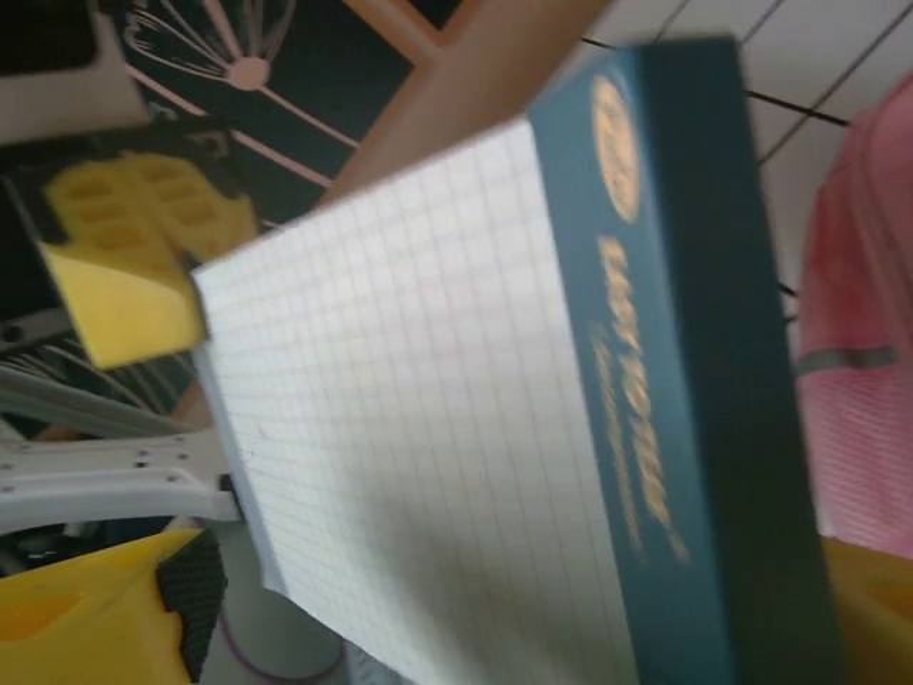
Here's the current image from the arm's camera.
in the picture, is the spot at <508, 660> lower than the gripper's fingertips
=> yes
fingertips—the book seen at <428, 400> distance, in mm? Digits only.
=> 30
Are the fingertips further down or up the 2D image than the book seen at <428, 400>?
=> down
